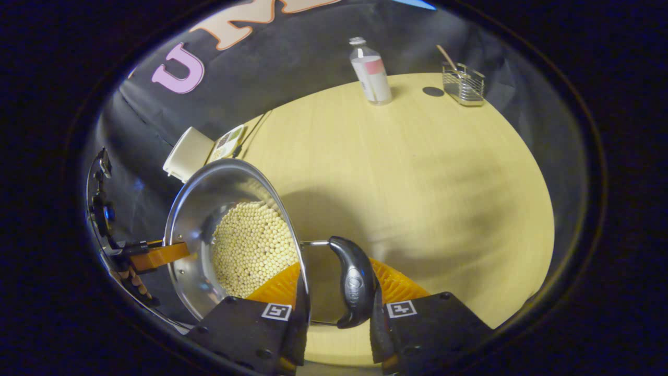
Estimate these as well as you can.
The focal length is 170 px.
Question: Which one is more in the foreground, pixel (382, 73) or pixel (220, 177)?
Answer: pixel (220, 177)

Question: Which is nearer to us in this shot, pixel (243, 242) or pixel (456, 107)?
Answer: pixel (243, 242)

Question: From the camera's point of view, is pixel (381, 212) or pixel (418, 250) farther away?
Answer: pixel (381, 212)

